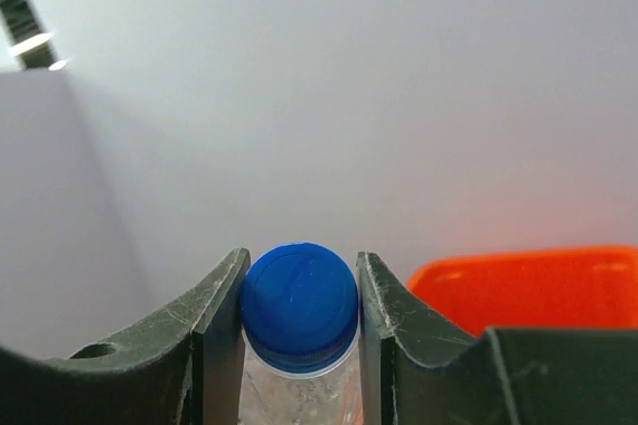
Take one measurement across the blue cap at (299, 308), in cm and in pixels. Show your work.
Actual span ≈ 3.2 cm
Edges: (299, 243), (299, 371)
Span in the image = 371 − 243 = 128 px
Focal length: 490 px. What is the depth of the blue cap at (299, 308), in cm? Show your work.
Depth = focal length × actual span ÷ span in the image = 490 × 3.2 ÷ 128 = 12.2 cm
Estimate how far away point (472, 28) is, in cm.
64.8
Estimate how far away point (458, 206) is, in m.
0.73
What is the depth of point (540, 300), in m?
0.67
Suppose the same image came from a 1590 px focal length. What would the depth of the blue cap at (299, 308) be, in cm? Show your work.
Depth = focal length × actual span ÷ span in the image = 1590 × 3.2 ÷ 128 = 39.8 cm
